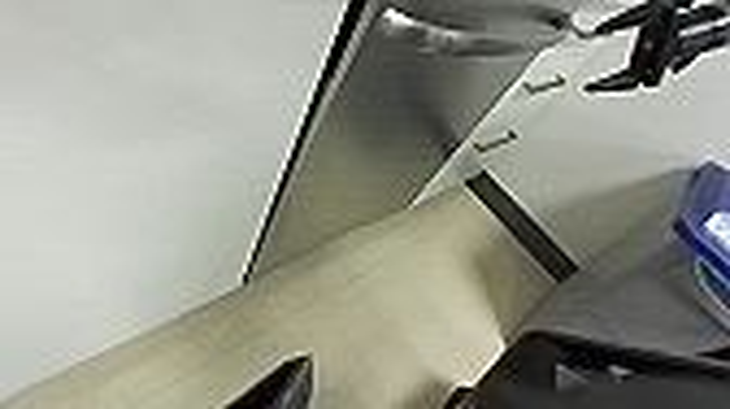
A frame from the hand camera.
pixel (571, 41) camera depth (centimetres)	100.7
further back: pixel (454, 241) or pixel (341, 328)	pixel (454, 241)
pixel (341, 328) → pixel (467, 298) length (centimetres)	48.3
